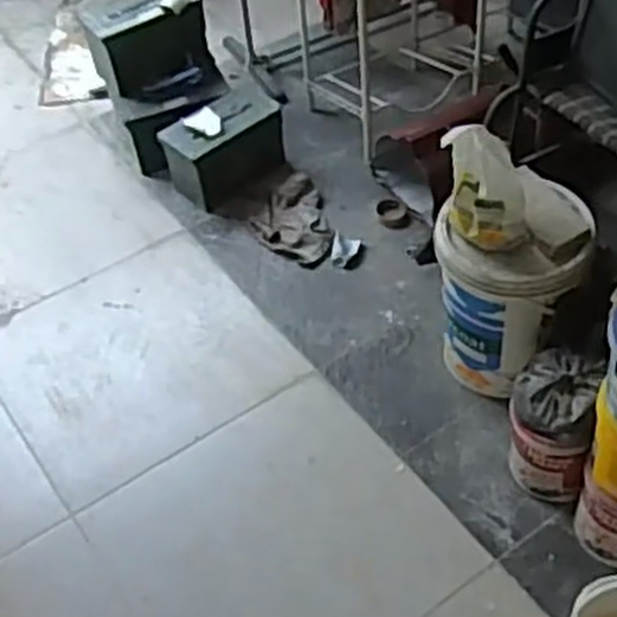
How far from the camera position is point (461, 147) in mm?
1664

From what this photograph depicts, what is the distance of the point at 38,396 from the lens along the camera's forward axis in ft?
6.749

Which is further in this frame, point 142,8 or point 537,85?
point 142,8

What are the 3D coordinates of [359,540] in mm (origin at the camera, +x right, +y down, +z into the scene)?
(98, 441, 1728)

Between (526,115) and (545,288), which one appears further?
(526,115)

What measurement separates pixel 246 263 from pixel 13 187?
2.427 ft

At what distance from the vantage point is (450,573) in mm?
1670

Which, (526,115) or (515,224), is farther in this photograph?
(526,115)

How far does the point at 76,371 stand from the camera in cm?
209.8

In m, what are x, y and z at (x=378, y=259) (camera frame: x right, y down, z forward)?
(0.176, -0.120, 2.270)

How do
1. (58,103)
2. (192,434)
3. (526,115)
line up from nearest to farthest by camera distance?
(192,434), (526,115), (58,103)

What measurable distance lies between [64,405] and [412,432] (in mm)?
758

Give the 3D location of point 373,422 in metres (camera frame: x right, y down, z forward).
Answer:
(0.139, 0.240, 1.924)

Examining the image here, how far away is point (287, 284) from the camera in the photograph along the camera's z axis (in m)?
2.226

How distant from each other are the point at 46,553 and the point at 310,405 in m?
0.597

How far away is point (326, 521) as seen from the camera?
176.1 centimetres

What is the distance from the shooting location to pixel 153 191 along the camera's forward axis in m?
2.472

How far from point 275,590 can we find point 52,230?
120.0 cm

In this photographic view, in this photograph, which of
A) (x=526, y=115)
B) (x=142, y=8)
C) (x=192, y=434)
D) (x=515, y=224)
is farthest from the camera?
(x=142, y=8)

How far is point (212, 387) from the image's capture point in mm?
2037

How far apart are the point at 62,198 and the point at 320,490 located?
117.1 cm

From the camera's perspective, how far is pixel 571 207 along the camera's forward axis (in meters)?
1.801

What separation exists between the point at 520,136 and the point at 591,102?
0.297 m
